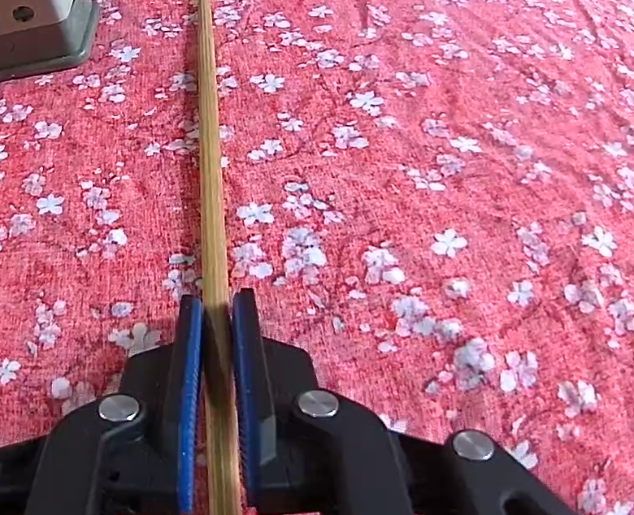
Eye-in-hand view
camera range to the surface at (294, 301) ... 5.3 inches
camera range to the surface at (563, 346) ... 5.0 inches
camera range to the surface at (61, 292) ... 5.2 inches
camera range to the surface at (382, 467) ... 2.8 inches
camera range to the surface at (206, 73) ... 6.9 inches
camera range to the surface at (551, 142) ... 6.7 inches
